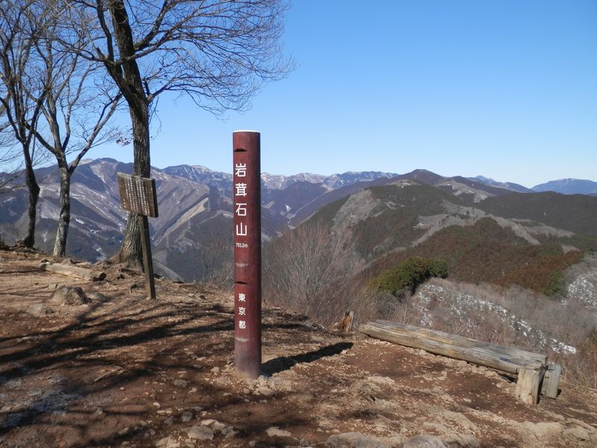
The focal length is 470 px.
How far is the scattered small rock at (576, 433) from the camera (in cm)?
310.0
